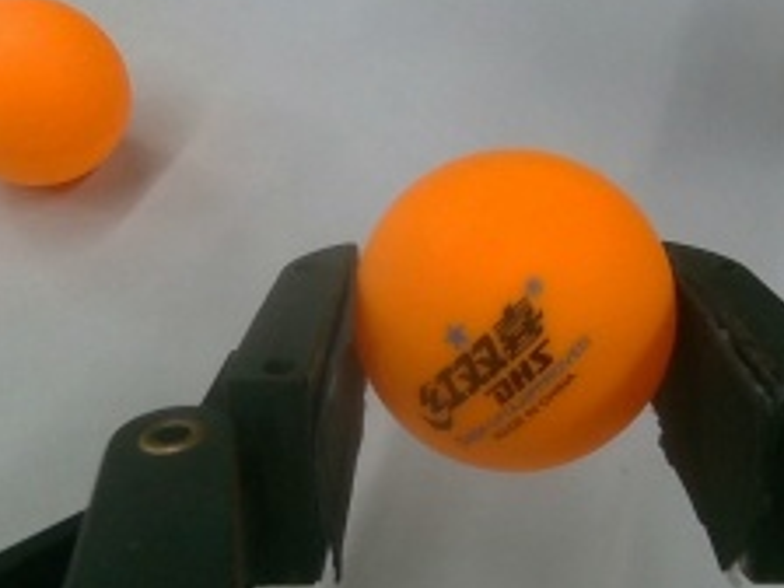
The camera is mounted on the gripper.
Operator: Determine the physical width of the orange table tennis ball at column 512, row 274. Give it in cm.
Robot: 3.2
